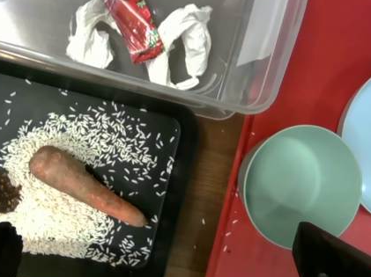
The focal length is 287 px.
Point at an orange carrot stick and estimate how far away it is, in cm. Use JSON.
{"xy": [86, 184], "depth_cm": 26.6}
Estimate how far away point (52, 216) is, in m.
0.283
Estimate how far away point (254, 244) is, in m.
0.313
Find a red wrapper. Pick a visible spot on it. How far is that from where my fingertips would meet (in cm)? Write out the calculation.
Where the fingertips would meet: at (154, 237), depth ≈ 9.5 cm
Red wrapper: at (130, 17), depth ≈ 26.3 cm
Forward = object depth − fingertip depth = 26.3 − 9.5 = 16.8 cm
Right of the fingertips ≈ -2.3 cm
Down from the fingertips ≈ -14.4 cm
Total distance = √(forward² + right² + down²) = √(16.8² + (-2.3)² + (-14.4)²) = 22.2 cm
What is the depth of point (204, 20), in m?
0.266
